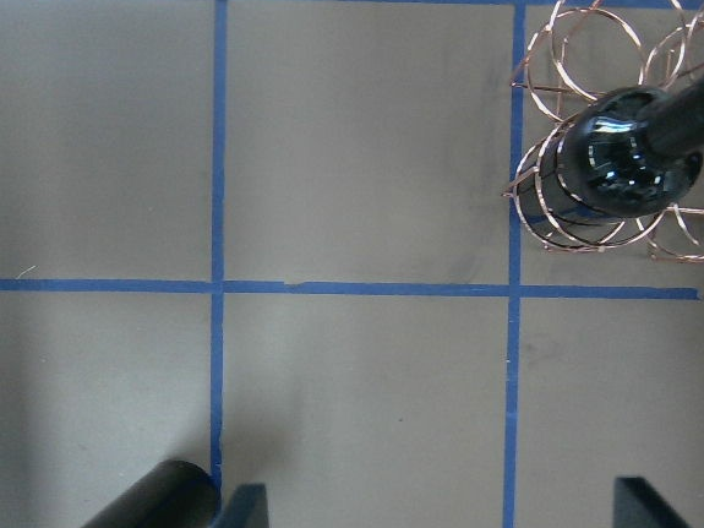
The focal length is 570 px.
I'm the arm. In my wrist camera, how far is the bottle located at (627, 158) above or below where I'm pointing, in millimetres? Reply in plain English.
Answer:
Looking through the wrist camera, the vertical separation between the gripper's forward line and the bottle located at (627, 158) is 107 millimetres up.
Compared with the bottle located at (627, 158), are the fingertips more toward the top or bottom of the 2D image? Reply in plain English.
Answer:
The fingertips are closer to the bottom edge than the bottle located at (627, 158).
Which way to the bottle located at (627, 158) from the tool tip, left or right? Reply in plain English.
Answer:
For alignment with the bottle located at (627, 158), the direction of travel is right.
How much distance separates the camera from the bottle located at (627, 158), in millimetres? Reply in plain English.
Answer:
The bottle located at (627, 158) lies at roughly 291 millimetres from the camera.
